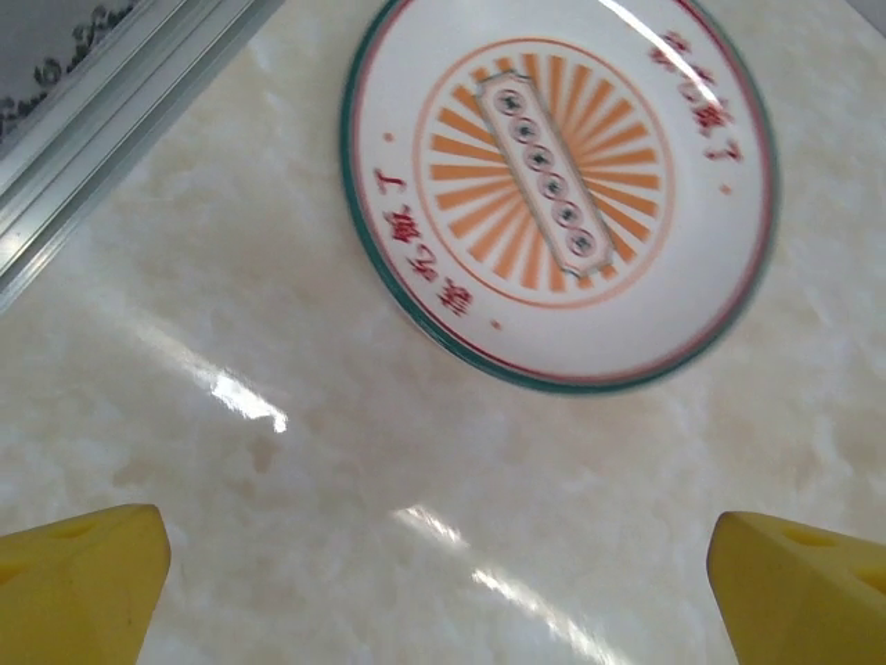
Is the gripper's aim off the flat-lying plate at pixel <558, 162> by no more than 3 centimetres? No
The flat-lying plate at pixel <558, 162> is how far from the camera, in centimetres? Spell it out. Twenty-five centimetres
